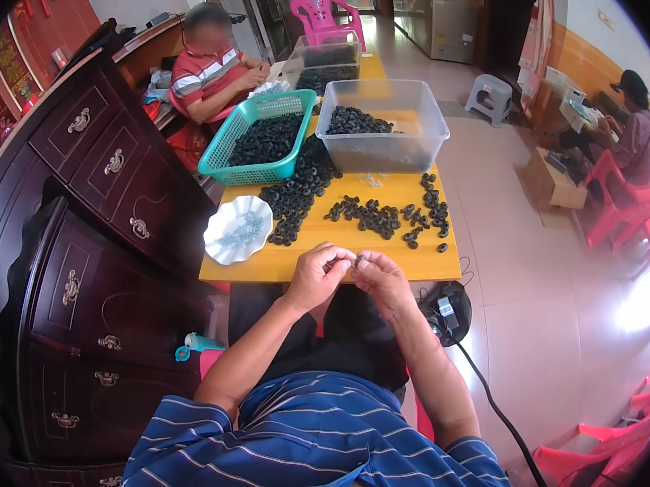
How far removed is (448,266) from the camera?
46.8cm

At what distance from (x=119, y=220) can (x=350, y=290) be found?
655 mm

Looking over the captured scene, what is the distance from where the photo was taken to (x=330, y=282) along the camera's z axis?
1.301 ft

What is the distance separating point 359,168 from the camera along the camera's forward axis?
596 mm

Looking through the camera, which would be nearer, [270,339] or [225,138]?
[270,339]

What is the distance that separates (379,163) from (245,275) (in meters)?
0.409

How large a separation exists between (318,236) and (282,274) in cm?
11.4

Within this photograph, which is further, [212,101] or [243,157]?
[212,101]

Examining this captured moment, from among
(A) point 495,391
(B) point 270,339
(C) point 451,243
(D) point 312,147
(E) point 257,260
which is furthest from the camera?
(A) point 495,391

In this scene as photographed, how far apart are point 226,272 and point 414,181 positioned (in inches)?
19.81

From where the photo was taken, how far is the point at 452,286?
0.886 metres

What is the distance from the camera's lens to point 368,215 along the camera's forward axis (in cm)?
55.1

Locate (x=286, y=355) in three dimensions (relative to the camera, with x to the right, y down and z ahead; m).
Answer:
(-0.078, 0.230, 0.474)

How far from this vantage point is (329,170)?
62.0 centimetres

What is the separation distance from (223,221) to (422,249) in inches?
19.06

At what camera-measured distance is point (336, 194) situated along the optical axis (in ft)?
1.962

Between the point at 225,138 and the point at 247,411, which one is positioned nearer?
the point at 247,411

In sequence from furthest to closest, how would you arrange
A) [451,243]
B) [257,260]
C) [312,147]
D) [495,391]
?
1. [495,391]
2. [312,147]
3. [257,260]
4. [451,243]

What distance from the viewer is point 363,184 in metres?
0.602

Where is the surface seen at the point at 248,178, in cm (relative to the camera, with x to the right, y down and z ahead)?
(-20.2, -17.3, 62.8)

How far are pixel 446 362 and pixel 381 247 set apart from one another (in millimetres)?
264

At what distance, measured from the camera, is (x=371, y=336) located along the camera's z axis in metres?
0.501

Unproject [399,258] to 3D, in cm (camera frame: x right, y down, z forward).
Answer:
(14.9, 2.9, 48.9)
